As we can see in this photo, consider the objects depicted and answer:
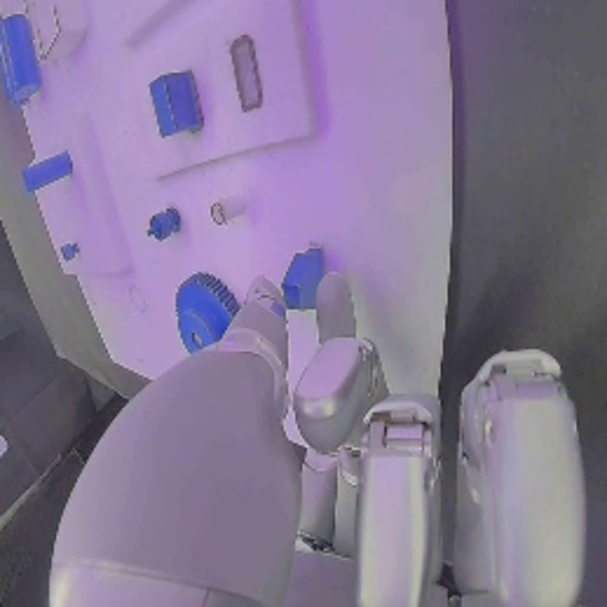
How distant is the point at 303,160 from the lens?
13.5 cm

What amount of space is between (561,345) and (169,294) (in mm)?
246

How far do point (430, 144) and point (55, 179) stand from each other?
0.254 metres

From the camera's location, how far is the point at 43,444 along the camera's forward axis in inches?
37.16

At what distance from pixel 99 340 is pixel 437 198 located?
1.429 ft

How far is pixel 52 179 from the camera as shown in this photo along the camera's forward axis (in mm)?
195

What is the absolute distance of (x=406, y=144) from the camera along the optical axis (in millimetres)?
112

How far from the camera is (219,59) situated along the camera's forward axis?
0.125m

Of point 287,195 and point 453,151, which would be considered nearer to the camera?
point 453,151

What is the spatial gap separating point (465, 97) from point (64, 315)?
0.576 m

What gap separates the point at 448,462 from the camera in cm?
16.0

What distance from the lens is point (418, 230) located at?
12.3 centimetres

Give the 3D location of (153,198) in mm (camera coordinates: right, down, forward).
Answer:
(-98, -59, 196)

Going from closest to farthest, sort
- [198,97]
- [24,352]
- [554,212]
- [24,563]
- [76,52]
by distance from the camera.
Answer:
[554,212]
[198,97]
[76,52]
[24,563]
[24,352]

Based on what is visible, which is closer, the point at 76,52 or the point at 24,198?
the point at 76,52

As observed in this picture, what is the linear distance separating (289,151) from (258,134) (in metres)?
0.014

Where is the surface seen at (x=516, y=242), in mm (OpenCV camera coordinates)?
(82, -21, 109)

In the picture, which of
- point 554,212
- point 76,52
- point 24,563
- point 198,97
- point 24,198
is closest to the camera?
point 554,212

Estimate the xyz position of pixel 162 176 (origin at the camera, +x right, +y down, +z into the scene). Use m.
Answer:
(-0.085, -0.065, 0.183)

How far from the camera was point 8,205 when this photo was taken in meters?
0.410

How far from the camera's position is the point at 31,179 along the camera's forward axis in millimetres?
181

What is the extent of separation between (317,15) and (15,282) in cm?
119.6
